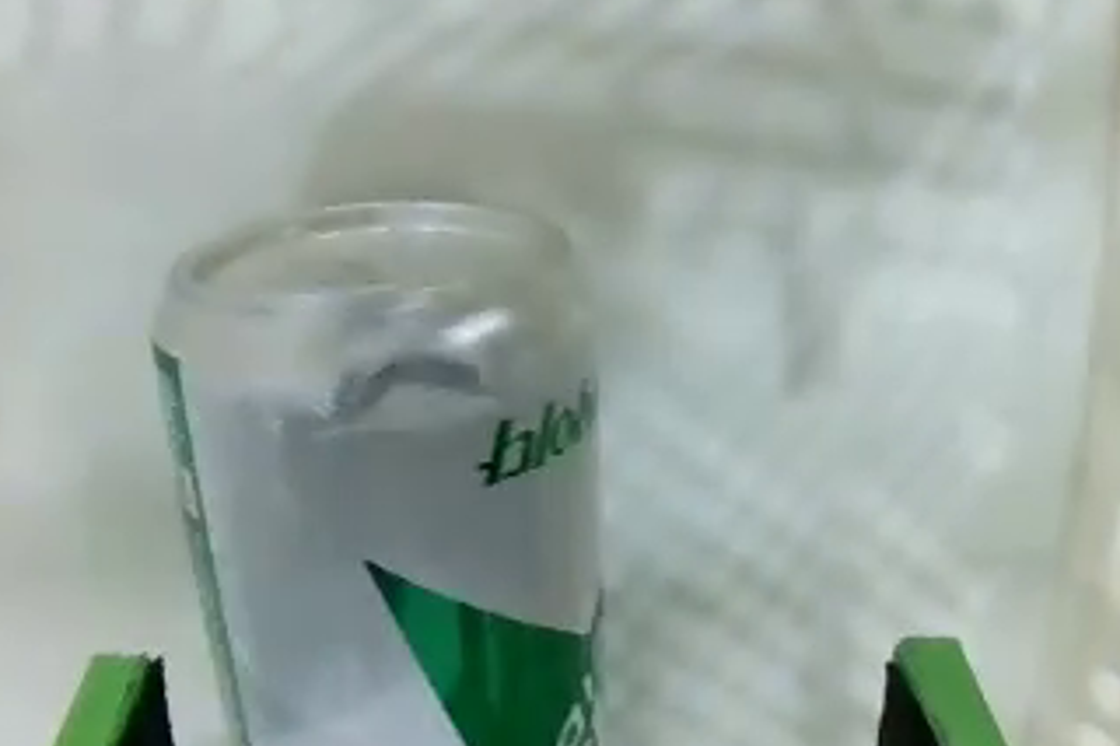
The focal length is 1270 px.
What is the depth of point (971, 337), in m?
0.184
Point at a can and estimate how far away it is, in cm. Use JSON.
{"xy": [376, 362], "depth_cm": 13.0}
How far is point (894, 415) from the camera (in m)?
0.188
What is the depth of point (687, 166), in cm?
17.2
